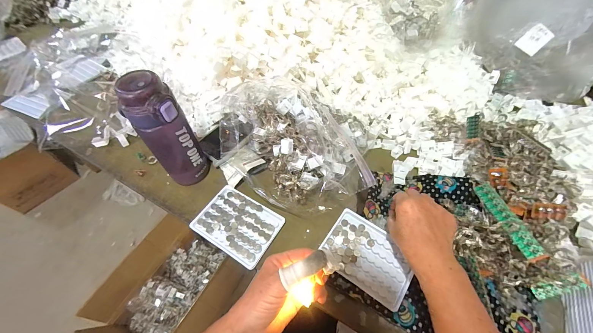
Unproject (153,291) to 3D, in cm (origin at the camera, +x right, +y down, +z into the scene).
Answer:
(-44.8, 39.1, 79.4)

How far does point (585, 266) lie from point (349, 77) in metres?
0.487

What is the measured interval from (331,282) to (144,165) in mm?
409

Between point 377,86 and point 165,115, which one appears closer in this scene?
point 165,115

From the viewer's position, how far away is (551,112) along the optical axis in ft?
1.712

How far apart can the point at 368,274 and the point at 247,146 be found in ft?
1.023

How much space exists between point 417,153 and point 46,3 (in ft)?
4.111

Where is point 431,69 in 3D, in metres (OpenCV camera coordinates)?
(0.309, -0.222, 0.580)

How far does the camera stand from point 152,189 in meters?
0.471

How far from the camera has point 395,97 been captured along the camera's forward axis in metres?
0.562

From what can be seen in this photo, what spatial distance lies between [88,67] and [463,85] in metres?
0.858

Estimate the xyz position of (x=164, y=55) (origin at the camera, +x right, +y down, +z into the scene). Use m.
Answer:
(-0.315, -0.265, 0.608)

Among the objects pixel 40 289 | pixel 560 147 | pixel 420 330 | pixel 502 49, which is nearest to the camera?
pixel 420 330

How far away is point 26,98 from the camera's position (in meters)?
0.631

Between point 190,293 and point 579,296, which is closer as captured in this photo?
point 579,296

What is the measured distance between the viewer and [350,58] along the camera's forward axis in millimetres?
576

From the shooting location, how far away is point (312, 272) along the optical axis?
286mm

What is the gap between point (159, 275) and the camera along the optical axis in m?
0.895

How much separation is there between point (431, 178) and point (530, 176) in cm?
14.6

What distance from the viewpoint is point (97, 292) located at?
0.750 meters

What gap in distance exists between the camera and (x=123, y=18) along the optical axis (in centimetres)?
82.0

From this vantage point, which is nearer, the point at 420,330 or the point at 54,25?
the point at 420,330

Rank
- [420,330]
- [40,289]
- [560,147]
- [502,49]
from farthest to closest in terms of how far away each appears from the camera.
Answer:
[40,289] > [502,49] > [560,147] > [420,330]
